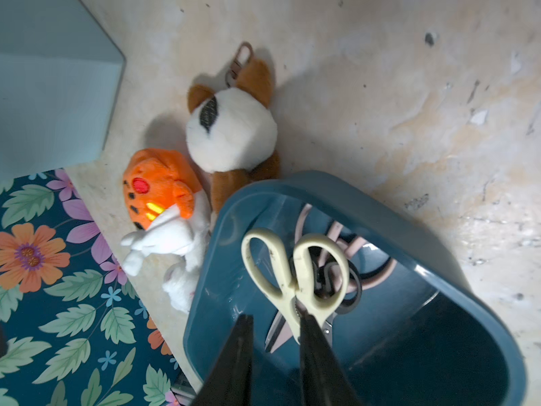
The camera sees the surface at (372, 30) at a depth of 12.4 centimetres.
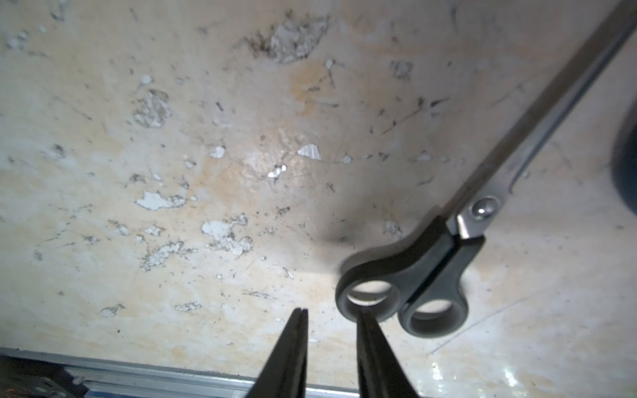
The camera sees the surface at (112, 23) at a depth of 6.4 centimetres.
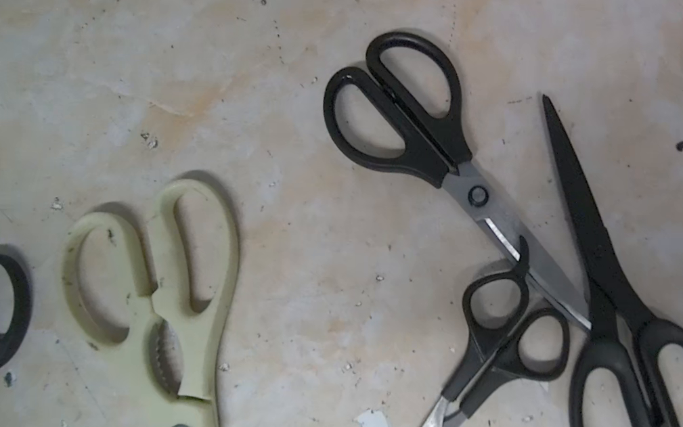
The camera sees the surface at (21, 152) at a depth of 28.2 centimetres.
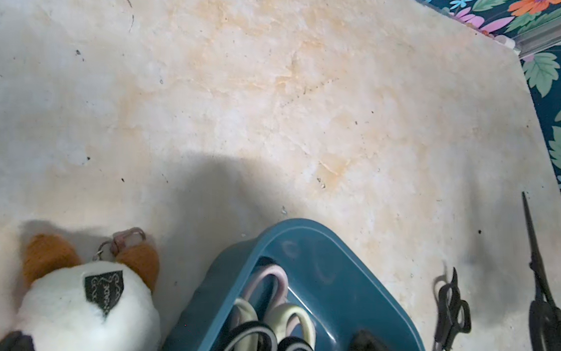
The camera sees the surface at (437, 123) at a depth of 49.7 centimetres.
